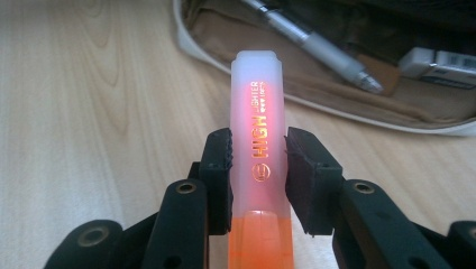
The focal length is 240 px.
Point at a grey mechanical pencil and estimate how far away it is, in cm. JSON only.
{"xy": [326, 53], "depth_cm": 15.3}
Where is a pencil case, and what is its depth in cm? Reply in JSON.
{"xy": [423, 108], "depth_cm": 14.2}
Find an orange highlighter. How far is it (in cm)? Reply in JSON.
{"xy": [259, 243], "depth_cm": 7.6}
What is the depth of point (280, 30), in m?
0.169
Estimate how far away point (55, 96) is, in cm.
16.2
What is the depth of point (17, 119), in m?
0.154
